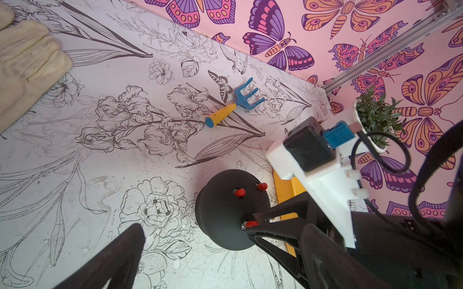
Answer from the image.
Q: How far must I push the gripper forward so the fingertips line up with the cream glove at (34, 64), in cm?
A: 21.0 cm
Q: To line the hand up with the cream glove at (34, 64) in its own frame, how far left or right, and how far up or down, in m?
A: left: 0.290 m, up: 0.076 m
